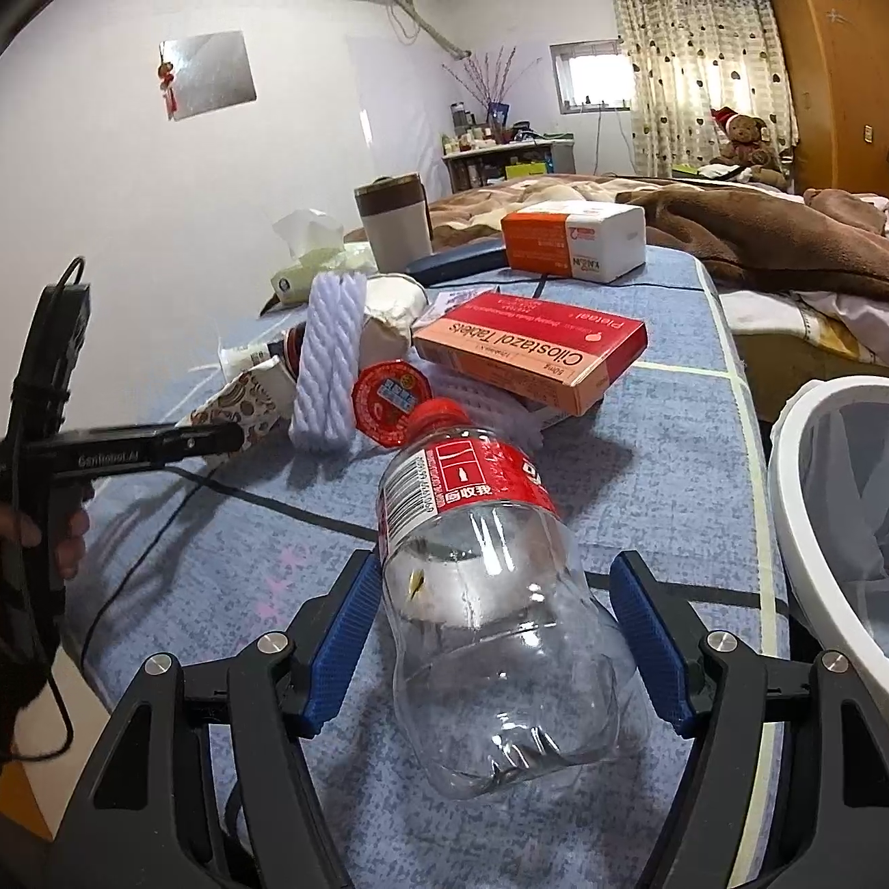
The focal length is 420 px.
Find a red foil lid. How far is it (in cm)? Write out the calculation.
Pixel: (392, 401)
Endpoints: (363, 433), (410, 363)
Apparent size = sqrt((410 - 363)**2 + (433 - 363)**2) = 84 px
Real size ~ 4.6 cm
Distance = focal length * real size / apparent size = 420 * 4.6 / 84 = 23.0 cm
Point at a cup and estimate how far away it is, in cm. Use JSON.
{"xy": [241, 404], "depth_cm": 23.4}
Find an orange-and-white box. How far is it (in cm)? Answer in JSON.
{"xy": [573, 239], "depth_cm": 36.0}
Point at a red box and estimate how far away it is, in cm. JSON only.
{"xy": [536, 345], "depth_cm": 18.4}
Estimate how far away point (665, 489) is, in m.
0.174
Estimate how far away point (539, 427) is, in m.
0.206
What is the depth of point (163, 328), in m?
1.027
